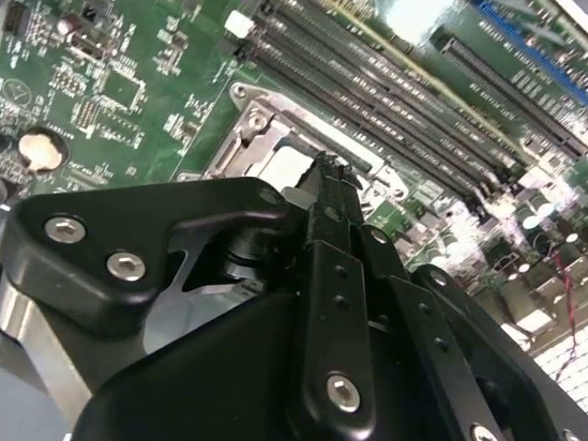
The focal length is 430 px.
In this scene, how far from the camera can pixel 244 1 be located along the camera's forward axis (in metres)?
0.15

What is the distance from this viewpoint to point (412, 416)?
72mm

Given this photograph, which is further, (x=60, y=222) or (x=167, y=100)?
(x=167, y=100)

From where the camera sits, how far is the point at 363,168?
0.687 ft

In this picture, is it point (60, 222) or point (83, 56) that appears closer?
point (60, 222)

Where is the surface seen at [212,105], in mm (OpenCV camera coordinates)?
(-37, -53, 193)

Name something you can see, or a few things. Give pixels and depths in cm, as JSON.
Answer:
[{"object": "chip", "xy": [280, 163], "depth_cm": 20.1}]

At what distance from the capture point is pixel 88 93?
19.2 cm

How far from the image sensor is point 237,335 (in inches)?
2.90

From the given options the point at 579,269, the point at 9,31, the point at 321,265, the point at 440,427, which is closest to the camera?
the point at 440,427

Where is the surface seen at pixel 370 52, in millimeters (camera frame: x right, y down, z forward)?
(32, -70, 174)

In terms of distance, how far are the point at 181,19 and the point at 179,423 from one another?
6.37 inches

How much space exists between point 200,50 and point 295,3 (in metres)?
0.04

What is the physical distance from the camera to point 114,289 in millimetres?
67

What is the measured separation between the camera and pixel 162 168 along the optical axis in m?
0.21

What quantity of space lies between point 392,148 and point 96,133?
0.14 m

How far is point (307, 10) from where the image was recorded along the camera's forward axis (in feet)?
0.54

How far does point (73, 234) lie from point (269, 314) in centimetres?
3.7
